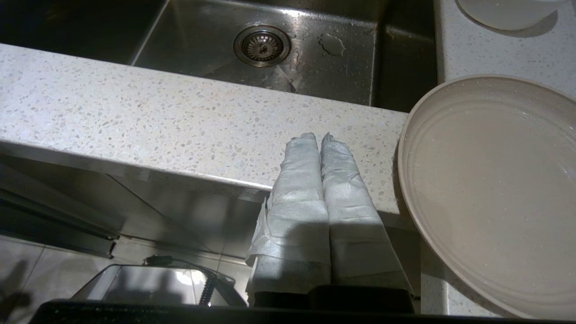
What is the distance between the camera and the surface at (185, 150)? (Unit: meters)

0.255 meters

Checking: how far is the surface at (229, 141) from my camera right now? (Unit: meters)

0.259 meters

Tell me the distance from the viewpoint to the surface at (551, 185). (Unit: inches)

9.6 inches

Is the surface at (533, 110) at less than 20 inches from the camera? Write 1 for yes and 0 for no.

1

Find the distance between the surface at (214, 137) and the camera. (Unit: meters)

0.261 meters

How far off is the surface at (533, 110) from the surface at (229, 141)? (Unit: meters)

0.282 meters

